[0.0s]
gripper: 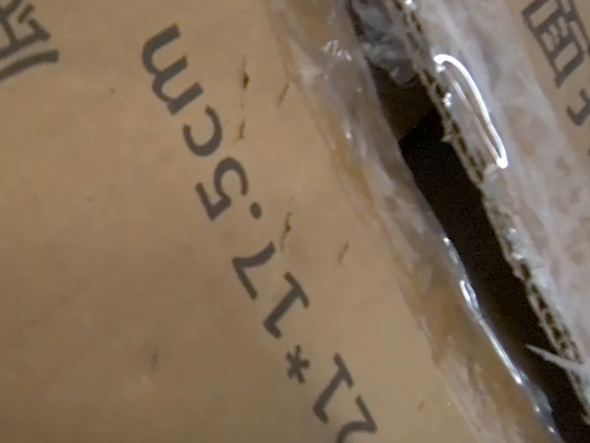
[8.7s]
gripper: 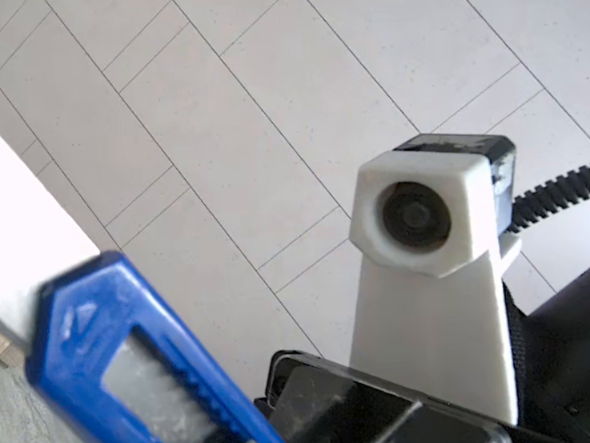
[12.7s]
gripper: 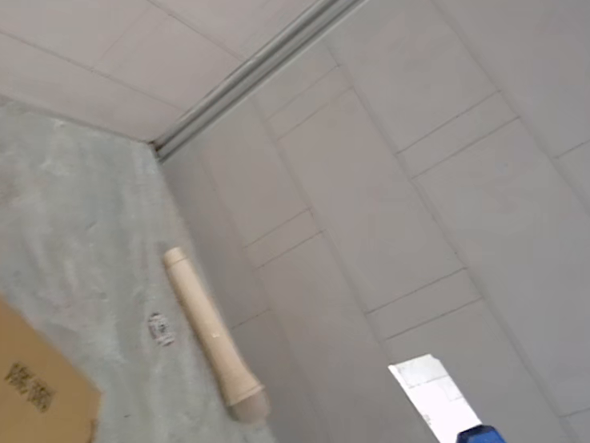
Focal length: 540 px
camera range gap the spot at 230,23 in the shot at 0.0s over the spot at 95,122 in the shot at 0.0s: 2.3 cm
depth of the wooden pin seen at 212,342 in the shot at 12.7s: 72.3 cm
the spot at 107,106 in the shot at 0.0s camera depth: 8.0 cm
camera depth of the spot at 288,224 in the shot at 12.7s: 87.1 cm
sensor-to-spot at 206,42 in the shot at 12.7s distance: 78.5 cm
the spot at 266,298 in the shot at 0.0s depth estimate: 9.5 cm
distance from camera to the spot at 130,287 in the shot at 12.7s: 65.4 cm
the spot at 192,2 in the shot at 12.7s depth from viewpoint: 69.4 cm
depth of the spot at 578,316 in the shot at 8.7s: 24.7 cm
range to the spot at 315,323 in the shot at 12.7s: 85.0 cm
